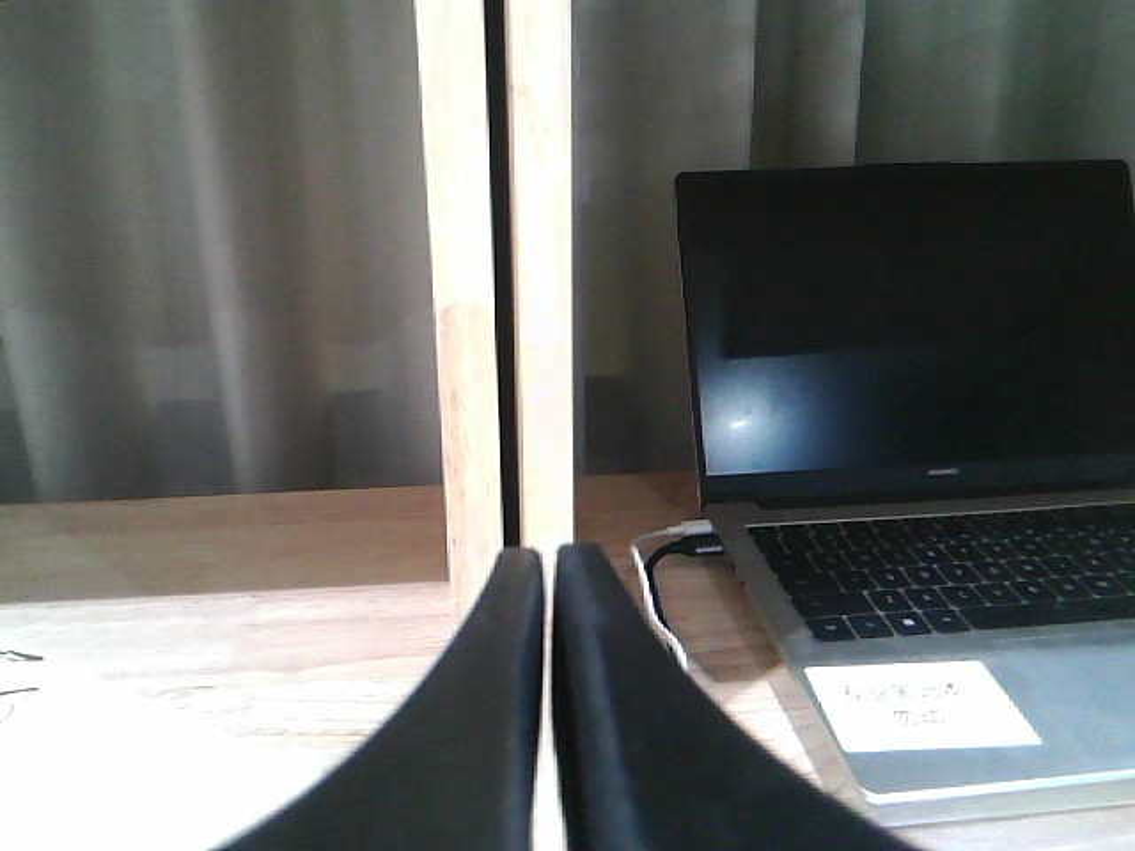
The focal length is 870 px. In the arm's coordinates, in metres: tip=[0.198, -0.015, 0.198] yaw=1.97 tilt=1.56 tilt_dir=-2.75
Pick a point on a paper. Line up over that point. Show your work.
Paper: at (912, 704)
Where the gripper would land: below the picture
Offset right in the picture ≈ 0.157 m
Offset up in the picture ≈ 0.187 m
Picture right, in the arm's axes = (cos(yaw), sin(yaw)) = (cos(1.97), sin(1.97)) = (-0.389, 0.921)
Picture up, in the arm's axes = (-sin(yaw), cos(yaw)) = (-0.921, -0.389)
Move = offset right * picture right + offset up * picture up = 0.157 * (-0.389, 0.921) + 0.187 * (-0.921, -0.389) = (-0.233, 0.072) m
New position = tip + move = (0.198, -0.015) + (-0.233, 0.072) = (-0.035, 0.057) m
Distance to move = sqrt((-0.233)^2 + 0.072^2) = 0.244 m
Already lined up (within 0.02 m)? 0.244 >= 0.02, so no
